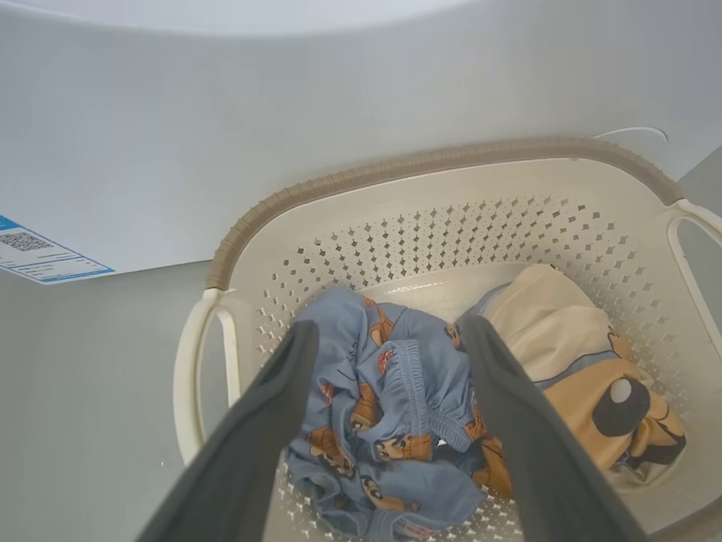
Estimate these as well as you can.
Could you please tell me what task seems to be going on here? Picking up laundry
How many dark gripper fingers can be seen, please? Two fingers
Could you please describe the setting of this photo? A cream perforated basket holding clothes sits on a grey floor beside a large white surface.
depth from camera for the blue energy label located at x=16, y=248 about 270 mm
